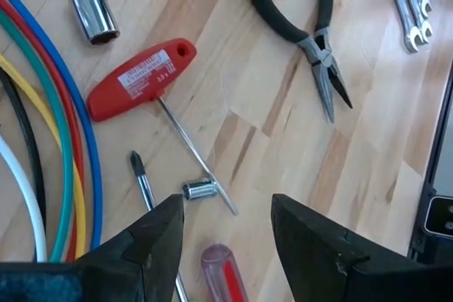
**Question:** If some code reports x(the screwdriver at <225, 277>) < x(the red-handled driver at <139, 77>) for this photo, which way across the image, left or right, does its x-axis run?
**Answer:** Left.

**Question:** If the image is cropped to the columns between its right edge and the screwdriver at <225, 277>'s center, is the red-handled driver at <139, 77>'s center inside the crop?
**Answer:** No.

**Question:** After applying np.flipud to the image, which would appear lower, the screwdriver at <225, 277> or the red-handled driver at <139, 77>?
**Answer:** The red-handled driver.

